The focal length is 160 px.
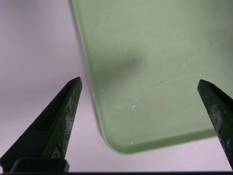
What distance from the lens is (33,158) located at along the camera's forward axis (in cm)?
6.3

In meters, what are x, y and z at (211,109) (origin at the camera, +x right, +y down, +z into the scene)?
(0.063, 0.015, 0.099)

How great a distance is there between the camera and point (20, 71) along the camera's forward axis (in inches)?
8.00

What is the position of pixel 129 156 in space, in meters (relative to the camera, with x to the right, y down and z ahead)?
(0.019, 0.099, 0.223)

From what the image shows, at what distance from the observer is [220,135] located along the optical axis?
3.55 inches

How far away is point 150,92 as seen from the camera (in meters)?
0.205

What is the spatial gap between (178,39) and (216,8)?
0.197 feet

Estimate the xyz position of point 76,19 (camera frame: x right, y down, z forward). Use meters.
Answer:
(-0.048, -0.082, 0.192)

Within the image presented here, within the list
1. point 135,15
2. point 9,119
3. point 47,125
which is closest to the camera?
point 47,125

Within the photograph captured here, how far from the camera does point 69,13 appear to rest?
191 millimetres

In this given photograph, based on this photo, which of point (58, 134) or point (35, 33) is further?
point (35, 33)

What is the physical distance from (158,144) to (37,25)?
218mm

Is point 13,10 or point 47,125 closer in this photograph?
point 47,125

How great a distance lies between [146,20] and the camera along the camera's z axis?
189 mm

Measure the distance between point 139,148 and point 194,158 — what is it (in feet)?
0.286

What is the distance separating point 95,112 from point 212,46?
0.177 meters

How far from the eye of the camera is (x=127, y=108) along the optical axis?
8.21 inches

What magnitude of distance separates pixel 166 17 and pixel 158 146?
170 millimetres

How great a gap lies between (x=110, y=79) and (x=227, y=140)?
0.470ft

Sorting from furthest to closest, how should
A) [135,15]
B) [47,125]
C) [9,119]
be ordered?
1. [9,119]
2. [135,15]
3. [47,125]

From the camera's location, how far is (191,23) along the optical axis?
0.620 ft

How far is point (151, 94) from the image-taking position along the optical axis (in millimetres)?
205

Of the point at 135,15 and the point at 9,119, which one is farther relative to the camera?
the point at 9,119
